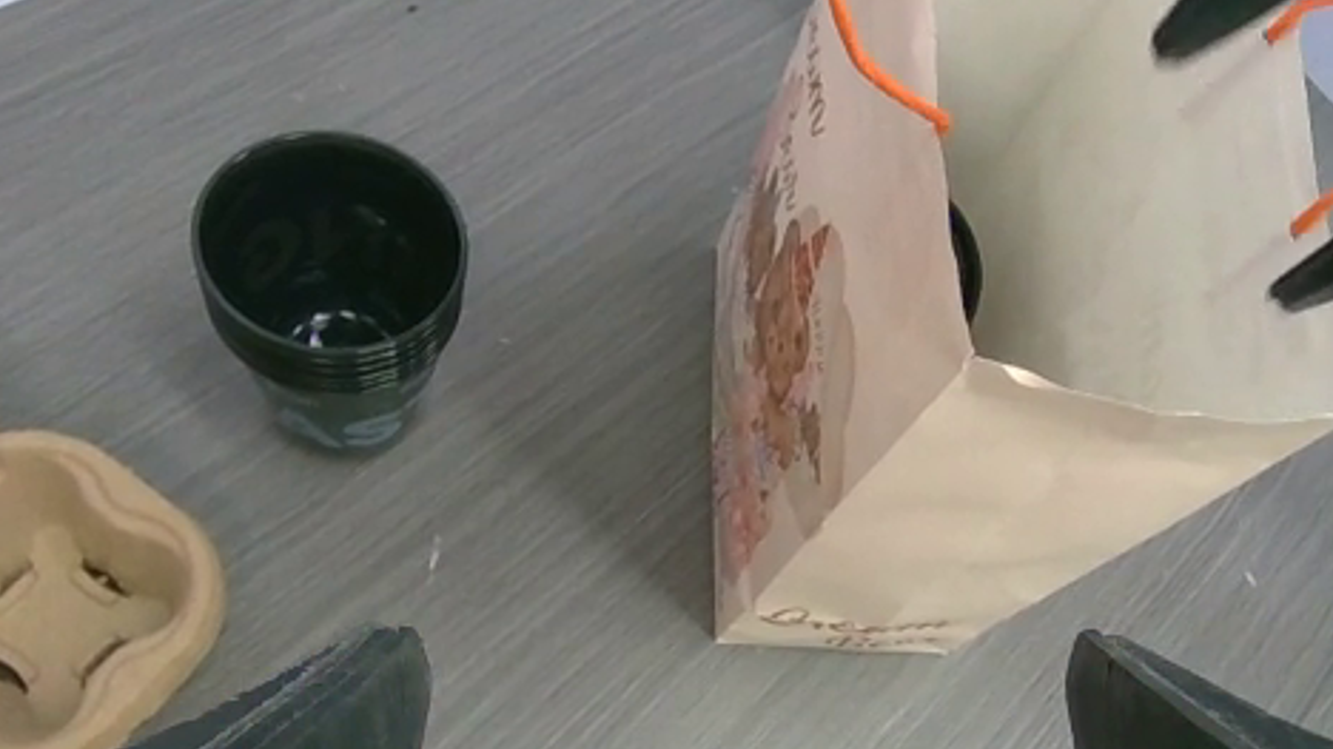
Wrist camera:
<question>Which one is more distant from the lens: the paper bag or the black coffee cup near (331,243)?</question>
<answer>black coffee cup</answer>
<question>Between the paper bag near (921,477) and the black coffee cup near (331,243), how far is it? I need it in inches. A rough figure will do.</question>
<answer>10</answer>
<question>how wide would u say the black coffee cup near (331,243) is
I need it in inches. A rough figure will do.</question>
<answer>4</answer>
